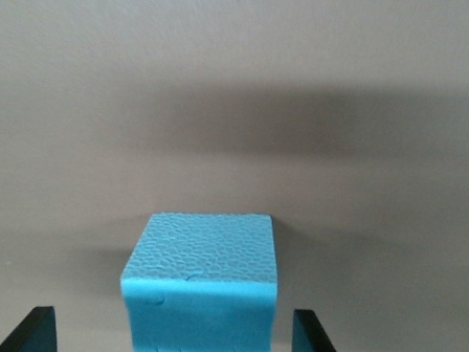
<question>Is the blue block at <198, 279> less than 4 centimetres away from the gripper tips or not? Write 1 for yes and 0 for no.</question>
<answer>1</answer>
